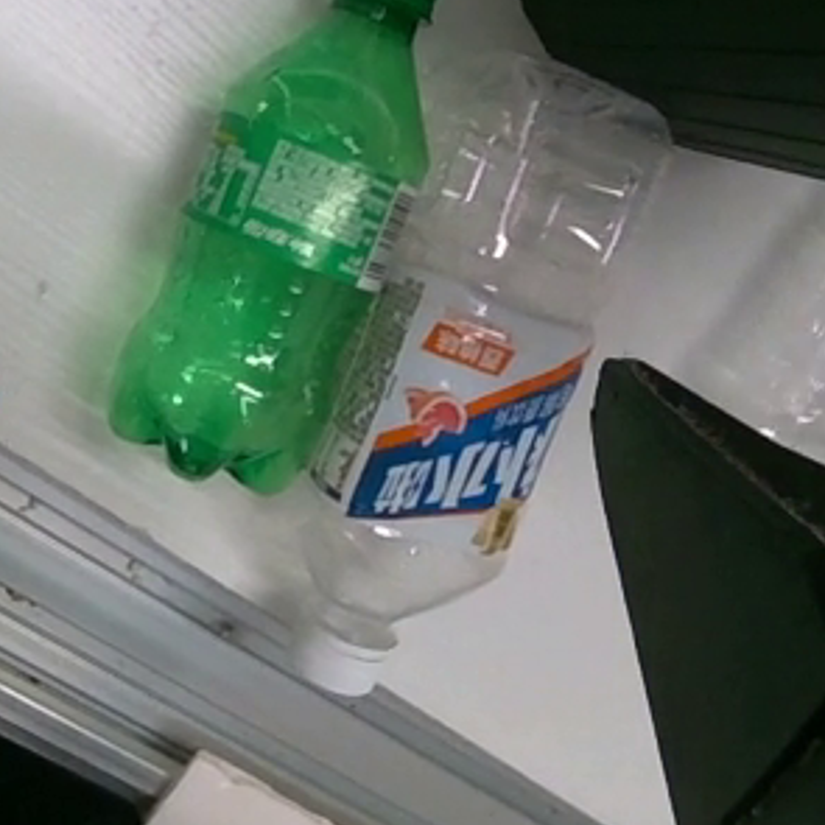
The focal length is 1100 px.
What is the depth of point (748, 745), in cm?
9.6
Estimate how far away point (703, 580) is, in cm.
10.7
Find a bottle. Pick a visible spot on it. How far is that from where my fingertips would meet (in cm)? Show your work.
Where the fingertips would meet: pixel (283, 380), depth ≈ 14.9 cm
Bottle: pixel (297, 205), depth ≈ 29.0 cm
Ahead = object depth - fingertip depth = 29.0 - 14.9 = 14.1 cm
Right of the fingertips ≈ -0.1 cm
Down from the fingertips ≈ -3.0 cm
Total distance = √(ahead² + right² + down²) = √(14.1² + (-0.1)² + (-3.0)²) = 14.4 cm
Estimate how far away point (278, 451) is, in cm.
31.2
